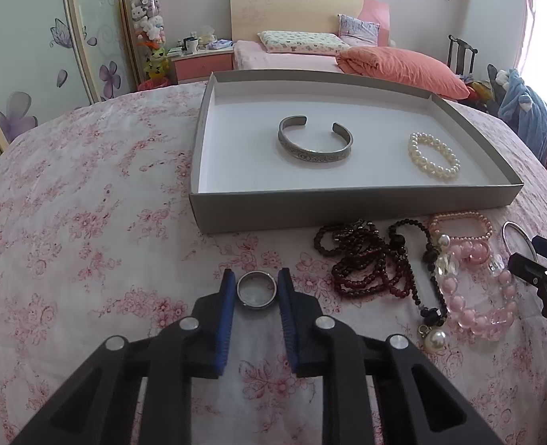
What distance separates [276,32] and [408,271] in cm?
203.7

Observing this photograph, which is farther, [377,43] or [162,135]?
[377,43]

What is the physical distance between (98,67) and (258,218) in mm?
1658

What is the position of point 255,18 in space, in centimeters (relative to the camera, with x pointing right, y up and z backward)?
(-10.8, 163.4, -145.6)

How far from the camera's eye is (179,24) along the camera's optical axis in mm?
1397

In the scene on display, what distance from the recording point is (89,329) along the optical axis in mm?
99

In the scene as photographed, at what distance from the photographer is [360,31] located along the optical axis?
5.031ft

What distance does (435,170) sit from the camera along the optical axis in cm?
18.9

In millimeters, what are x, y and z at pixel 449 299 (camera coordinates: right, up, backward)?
(113, -49, -122)

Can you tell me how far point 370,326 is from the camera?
0.114m

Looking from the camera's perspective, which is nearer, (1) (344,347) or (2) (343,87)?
(1) (344,347)

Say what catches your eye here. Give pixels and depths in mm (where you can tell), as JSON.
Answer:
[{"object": "white pearl bracelet", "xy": [413, 153]}, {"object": "silver cuff", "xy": [315, 145], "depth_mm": 204}, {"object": "small silver ring", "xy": [256, 295]}, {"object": "grey tray", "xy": [353, 207], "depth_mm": 139}]

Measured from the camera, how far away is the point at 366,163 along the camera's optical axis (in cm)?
19.4

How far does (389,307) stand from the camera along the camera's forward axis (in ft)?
0.395

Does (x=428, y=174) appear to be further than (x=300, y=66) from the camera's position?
No

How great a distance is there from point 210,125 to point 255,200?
0.408 feet

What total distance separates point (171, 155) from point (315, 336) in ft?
0.595

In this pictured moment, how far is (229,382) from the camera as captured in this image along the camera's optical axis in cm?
9.4
